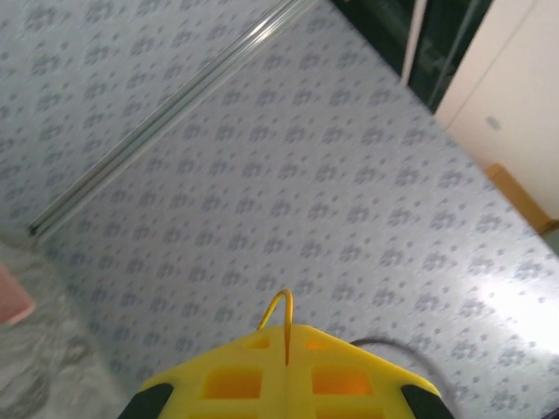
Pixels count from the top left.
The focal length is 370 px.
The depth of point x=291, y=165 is 0.84 m.
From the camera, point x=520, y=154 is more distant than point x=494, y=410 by 2.09 m.
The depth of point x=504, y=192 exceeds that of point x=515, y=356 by 2.51 m.
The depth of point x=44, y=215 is 0.96 m.
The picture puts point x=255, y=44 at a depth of 0.86 m.
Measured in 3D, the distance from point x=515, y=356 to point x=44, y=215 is 1.15 m.
